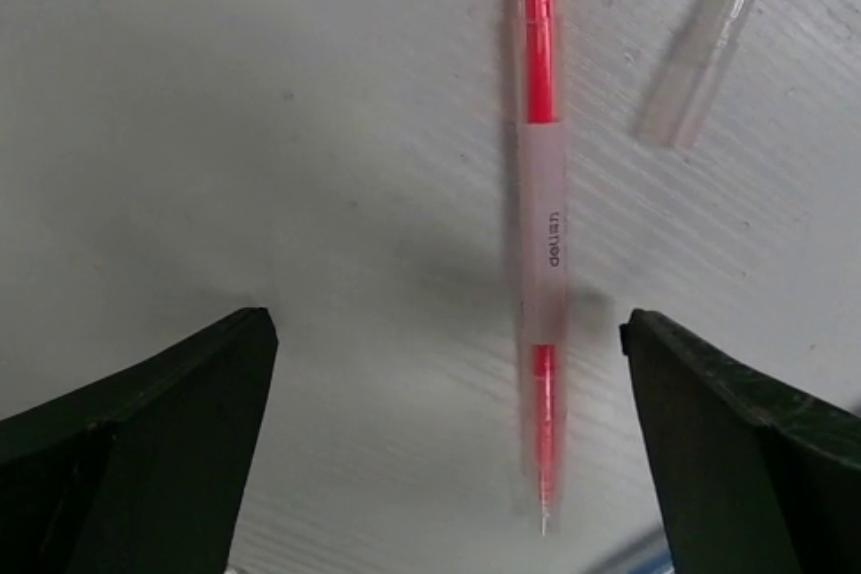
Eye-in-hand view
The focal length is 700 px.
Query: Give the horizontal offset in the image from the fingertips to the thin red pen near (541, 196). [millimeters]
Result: 20 mm to the right
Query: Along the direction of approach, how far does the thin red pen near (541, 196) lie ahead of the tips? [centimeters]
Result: 1.8 cm
